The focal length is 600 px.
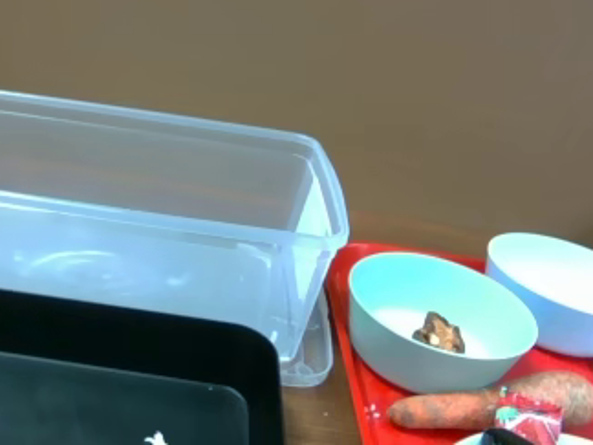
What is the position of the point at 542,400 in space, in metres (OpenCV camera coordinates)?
(0.139, 0.103, 0.366)

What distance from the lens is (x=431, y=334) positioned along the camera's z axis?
41.4 centimetres

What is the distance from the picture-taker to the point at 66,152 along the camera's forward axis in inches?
18.69

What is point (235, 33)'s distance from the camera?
0.561 m

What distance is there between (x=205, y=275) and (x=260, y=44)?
304mm

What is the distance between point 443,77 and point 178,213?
27.8 cm

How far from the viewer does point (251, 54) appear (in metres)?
0.569

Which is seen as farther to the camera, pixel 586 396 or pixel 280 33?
pixel 280 33

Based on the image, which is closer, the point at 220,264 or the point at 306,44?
the point at 220,264

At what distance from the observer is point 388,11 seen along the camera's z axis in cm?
56.1

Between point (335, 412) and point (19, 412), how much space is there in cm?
18.2

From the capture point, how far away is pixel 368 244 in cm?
53.9

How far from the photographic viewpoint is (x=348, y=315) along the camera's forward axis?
0.443m

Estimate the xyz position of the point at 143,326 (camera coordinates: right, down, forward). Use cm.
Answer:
(-8.9, 6.1, 33.4)

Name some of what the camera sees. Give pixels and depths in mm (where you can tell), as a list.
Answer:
- carrot [482,407]: 360 mm
- clear tub [77,209]

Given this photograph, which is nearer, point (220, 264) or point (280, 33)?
point (220, 264)

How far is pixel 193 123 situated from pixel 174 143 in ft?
0.073

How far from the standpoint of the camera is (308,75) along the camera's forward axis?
0.582m
